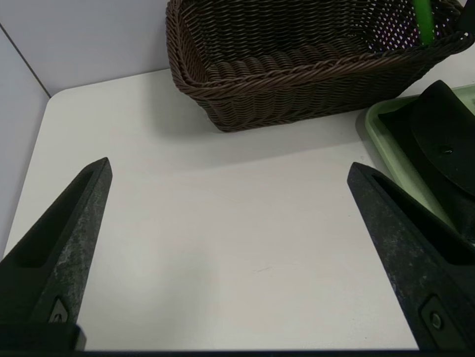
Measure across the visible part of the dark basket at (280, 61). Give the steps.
Actual size: about 26.3 cm
Opposite edges: (170, 65), (433, 65)
Size in the image = 433 - 170 = 263 px
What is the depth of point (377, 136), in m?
0.357
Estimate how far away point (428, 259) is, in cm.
7.6
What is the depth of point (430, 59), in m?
0.300
